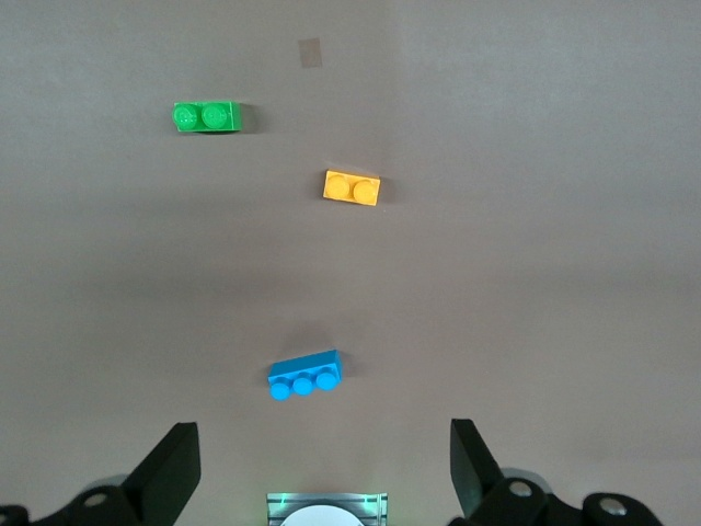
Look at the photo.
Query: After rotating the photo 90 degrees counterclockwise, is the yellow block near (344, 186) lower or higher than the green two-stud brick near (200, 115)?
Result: higher
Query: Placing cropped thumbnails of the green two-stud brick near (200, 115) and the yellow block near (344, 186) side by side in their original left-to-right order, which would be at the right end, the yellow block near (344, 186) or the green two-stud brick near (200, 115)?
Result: the yellow block
